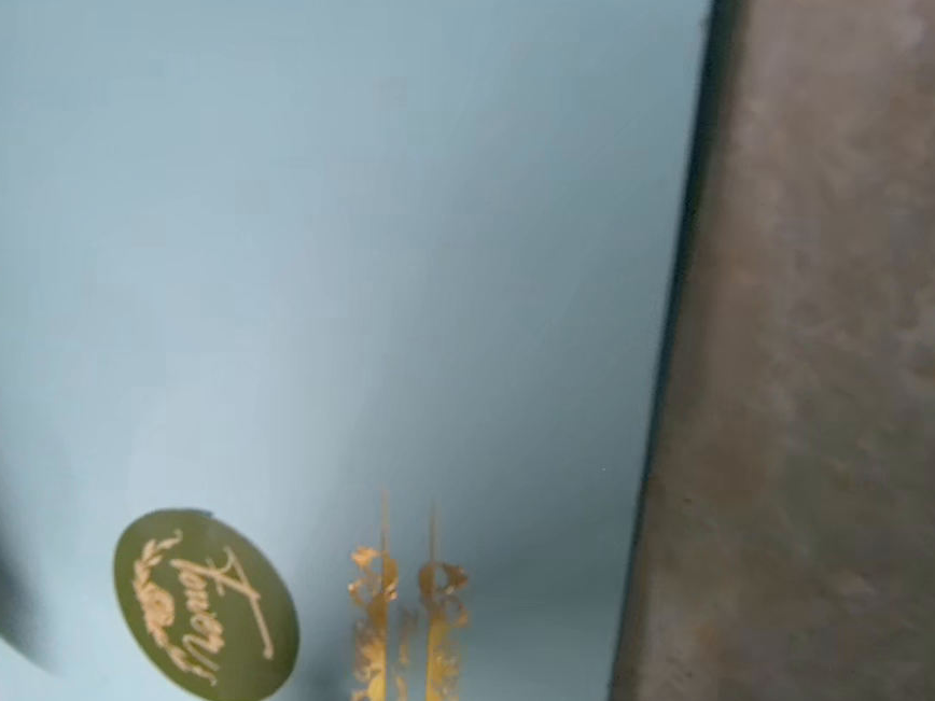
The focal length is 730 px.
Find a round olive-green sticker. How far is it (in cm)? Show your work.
Position in the image: (204, 598)
Edge pixels: (127, 528), (282, 683)
Size in the image = √((282 - 127)² + (683 - 528)²) = 219 px
Actual size ≈ 3.3 cm
Distance from the camera = focal length · actual size / size in the image = 730 · 3.3 / 219 = 11.0 cm
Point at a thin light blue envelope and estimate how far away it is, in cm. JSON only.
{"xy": [268, 38], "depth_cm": 7.7}
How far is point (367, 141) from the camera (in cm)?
7.7
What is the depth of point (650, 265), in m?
0.073
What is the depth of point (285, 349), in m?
0.089
